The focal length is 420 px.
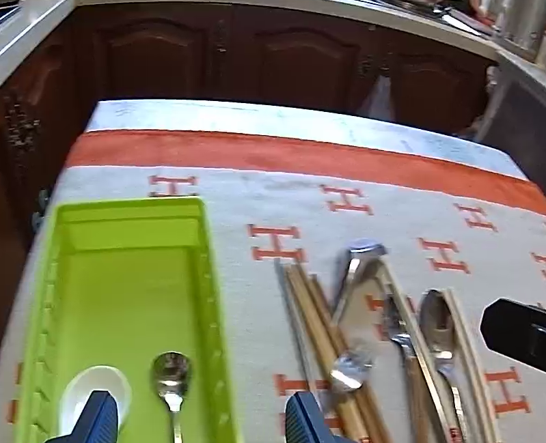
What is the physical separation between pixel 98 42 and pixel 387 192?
754 millimetres

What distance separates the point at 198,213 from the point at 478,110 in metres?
1.117

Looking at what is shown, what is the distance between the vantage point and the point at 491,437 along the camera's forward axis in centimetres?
25.8

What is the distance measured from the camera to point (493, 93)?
3.475 ft

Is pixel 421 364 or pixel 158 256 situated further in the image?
pixel 158 256

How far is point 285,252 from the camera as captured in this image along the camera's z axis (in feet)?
1.188

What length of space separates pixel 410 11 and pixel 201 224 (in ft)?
3.441

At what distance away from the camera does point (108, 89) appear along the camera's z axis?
36.95 inches

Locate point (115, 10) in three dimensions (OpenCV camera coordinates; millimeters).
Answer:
(-323, -492, 817)

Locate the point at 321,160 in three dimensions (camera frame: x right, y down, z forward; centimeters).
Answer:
(5.8, -7.3, 49.2)

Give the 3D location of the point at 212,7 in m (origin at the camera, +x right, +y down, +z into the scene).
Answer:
(-0.112, -0.491, 0.860)

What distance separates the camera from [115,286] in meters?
0.299

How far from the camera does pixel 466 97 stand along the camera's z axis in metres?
1.108

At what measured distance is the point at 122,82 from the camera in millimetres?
937

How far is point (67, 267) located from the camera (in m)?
0.301

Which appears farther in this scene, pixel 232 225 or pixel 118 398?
pixel 232 225

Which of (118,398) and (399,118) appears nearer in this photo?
(118,398)

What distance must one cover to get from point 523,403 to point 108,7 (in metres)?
0.994

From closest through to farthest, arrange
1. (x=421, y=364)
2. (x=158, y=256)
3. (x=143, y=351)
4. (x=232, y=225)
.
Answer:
1. (x=143, y=351)
2. (x=421, y=364)
3. (x=158, y=256)
4. (x=232, y=225)

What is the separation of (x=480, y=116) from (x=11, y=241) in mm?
1245

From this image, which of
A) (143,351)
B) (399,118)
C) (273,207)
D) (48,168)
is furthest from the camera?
(399,118)

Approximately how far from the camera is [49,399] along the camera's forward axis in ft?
0.689

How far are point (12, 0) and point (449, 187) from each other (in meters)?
0.863
